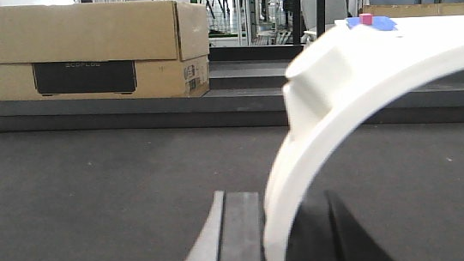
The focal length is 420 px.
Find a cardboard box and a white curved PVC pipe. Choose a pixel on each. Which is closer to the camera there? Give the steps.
Cardboard box: at (113, 50), depth ≈ 95.3 cm
White curved PVC pipe: at (357, 69), depth ≈ 8.5 cm
Comparison: 8.5 < 95.3
Closer: white curved PVC pipe
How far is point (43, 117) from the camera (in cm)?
100.0
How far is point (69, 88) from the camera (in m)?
0.990
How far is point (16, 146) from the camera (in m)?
0.944
